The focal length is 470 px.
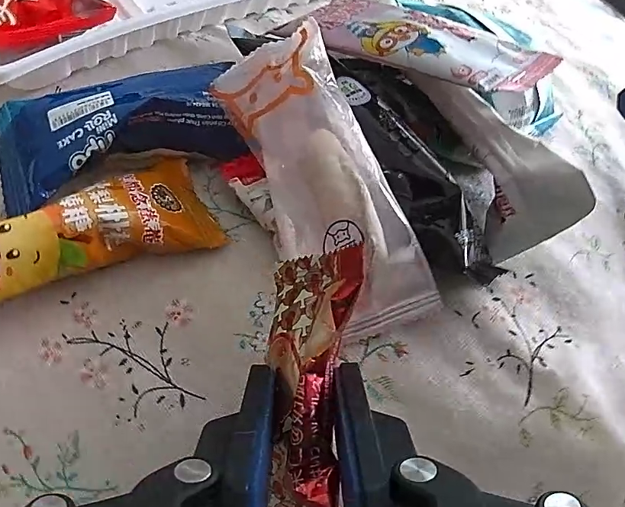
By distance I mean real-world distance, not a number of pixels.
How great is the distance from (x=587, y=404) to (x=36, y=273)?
20.1cm

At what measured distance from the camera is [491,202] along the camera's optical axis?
17.7 centimetres

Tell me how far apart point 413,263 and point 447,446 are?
63 millimetres

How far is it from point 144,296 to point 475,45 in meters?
0.15

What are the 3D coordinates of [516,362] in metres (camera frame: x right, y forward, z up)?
(0.076, 0.161, -0.040)

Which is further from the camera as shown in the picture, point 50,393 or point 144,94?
point 144,94

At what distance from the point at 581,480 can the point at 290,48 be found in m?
0.19

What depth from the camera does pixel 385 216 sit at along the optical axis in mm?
152

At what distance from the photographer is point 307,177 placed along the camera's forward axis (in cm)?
15.5

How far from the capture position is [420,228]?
0.533 feet

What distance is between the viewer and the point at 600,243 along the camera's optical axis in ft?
0.66

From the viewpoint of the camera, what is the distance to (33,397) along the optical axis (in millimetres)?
132

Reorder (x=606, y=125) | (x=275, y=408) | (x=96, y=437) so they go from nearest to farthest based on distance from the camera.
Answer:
(x=275, y=408)
(x=96, y=437)
(x=606, y=125)

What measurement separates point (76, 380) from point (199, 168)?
96 millimetres

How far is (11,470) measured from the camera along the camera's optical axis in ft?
0.39

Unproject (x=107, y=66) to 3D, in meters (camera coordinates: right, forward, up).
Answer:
(-0.104, 0.211, 0.096)

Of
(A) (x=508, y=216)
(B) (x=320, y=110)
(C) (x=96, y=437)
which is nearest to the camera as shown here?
(C) (x=96, y=437)

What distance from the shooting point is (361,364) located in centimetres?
15.4

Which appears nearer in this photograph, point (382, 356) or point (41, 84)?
point (382, 356)

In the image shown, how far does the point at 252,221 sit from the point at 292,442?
0.10m

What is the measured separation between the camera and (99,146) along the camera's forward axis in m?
0.15

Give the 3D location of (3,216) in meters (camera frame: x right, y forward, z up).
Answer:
(-0.126, 0.163, 0.016)
